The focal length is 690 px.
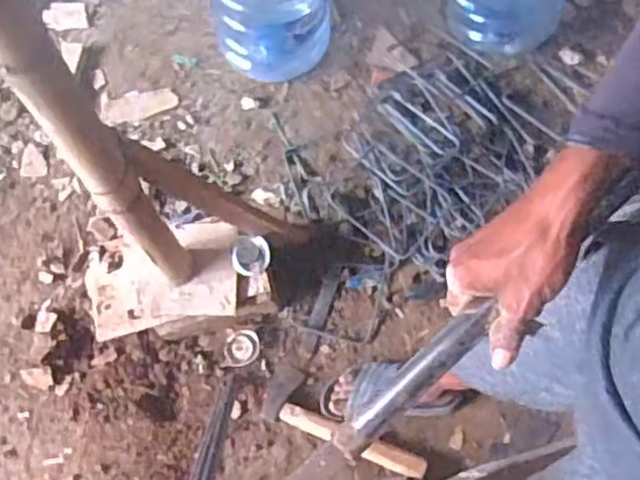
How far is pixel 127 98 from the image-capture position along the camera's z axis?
1787 mm

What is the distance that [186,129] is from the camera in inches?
69.68

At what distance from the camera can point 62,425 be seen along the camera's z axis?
1.40 m

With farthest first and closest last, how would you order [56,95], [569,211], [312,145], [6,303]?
[312,145] > [6,303] > [56,95] > [569,211]

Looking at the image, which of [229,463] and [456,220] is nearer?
[229,463]

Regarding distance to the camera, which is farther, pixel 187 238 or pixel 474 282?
pixel 187 238

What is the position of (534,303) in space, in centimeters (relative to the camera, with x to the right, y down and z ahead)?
(14.5, 4.3, 47.1)

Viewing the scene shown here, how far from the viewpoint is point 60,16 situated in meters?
1.92

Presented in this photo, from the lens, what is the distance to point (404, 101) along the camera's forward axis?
1.82m

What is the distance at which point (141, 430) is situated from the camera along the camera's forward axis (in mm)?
1388

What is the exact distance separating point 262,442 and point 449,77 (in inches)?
42.57

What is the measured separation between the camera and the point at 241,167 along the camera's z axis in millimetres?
1727

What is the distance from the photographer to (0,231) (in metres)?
1.62

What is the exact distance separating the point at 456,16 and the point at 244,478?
1.28 meters

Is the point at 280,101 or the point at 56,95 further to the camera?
the point at 280,101

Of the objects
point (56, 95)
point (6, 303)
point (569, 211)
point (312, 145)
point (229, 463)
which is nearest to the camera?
point (569, 211)

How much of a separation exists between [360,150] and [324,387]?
604mm

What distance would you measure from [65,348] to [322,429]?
576mm

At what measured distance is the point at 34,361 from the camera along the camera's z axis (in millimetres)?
1459

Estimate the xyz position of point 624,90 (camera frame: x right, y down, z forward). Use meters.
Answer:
(0.193, -0.095, 0.445)

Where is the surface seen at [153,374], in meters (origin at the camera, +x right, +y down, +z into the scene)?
(-0.352, 0.284, 1.452)

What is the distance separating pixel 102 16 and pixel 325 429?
130.5 centimetres

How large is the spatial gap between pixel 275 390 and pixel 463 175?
687 mm
